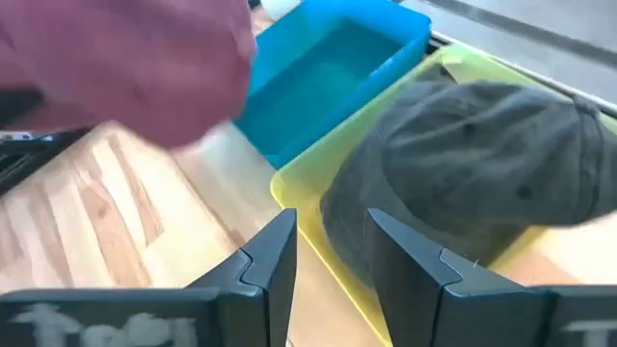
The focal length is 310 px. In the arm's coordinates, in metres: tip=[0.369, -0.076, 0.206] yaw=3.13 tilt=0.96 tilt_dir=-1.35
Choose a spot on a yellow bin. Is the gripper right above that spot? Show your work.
Yellow bin: pixel (301, 196)
Spot straight below the gripper: (393, 316)
Error right in the picture: about -0.076 m
Error up in the picture: about 0.115 m
Picture right, in the arm's axes = (cos(yaw), sin(yaw)) = (cos(3.13), sin(3.13)) = (-1.000, 0.012)
Picture up, in the arm's axes = (-sin(yaw), cos(yaw)) = (-0.012, -1.000)
Move = error right * picture right + error up * picture up = -0.076 * (-1.000, 0.012) + 0.115 * (-0.012, -1.000) = (0.075, -0.116) m
Target = tip + move = (0.369, -0.076) + (0.075, -0.116) = (0.444, -0.192) m
Distance to move = sqrt(0.075^2 + (-0.116)^2) = 0.138 m
Lined up (within 0.02 m)? 0.138 >= 0.02, so no
